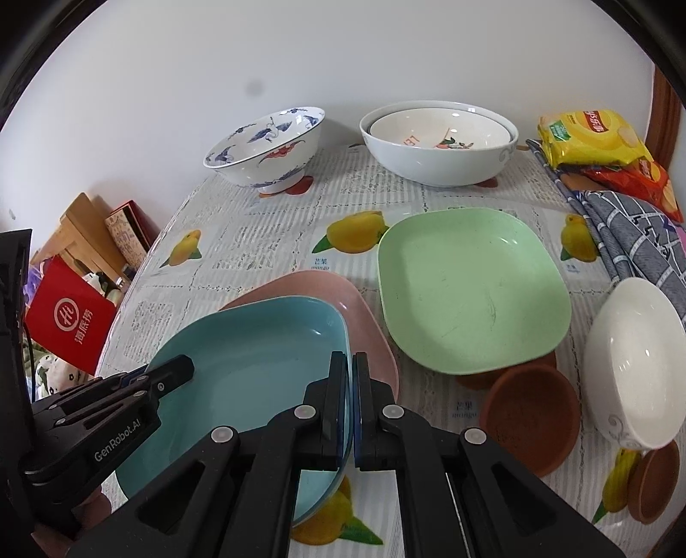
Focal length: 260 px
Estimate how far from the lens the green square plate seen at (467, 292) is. About 7.8 inches.
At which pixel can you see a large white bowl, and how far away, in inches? (437, 142), 12.7 inches
